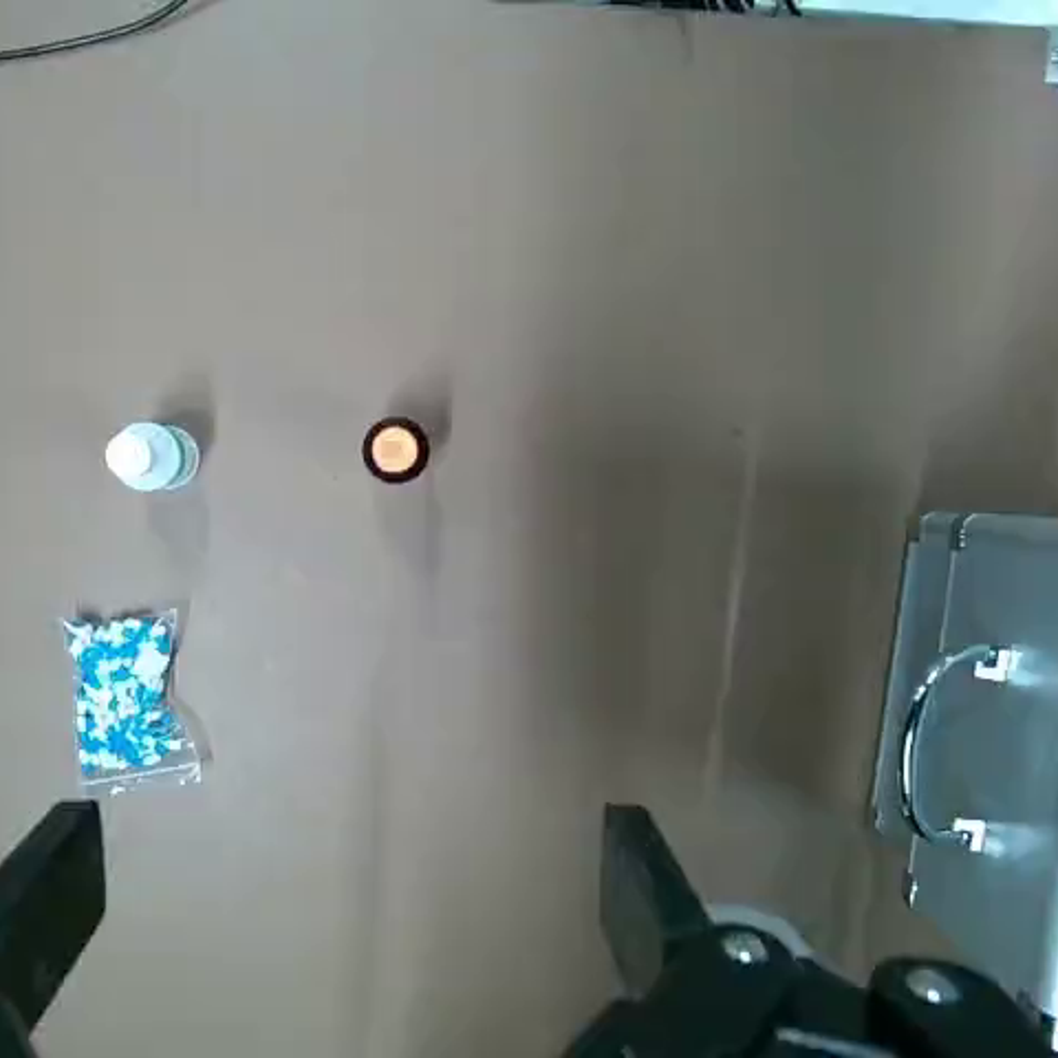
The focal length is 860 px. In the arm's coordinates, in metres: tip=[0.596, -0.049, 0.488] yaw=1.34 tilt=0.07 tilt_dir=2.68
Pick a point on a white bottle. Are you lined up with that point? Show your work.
White bottle: pixel (150, 457)
Going straight down, the gripper lands at: (392, 571)
Error right in the image ≈ -0.154 m
Error up in the image ≈ 0.084 m
Image right, in the arm's axes = (cos(yaw), sin(yaw)) = (cos(1.34), sin(1.34)) = (0.229, 0.973)
Image up, in the arm's axes = (-sin(yaw), cos(yaw)) = (-0.973, 0.229)
Move = error right · image right + error up · image up = -0.154 · (0.229, 0.973) + 0.084 · (-0.973, 0.229) = (-0.117, -0.131) m
Goal = tip + move = (0.596, -0.049) + (-0.117, -0.131) = (0.479, -0.180) m
Length of the move = √((-0.117)² + (-0.131)²) = 0.176 m
Lined up (within 0.02 m)? 0.176 ≥ 0.02, so no
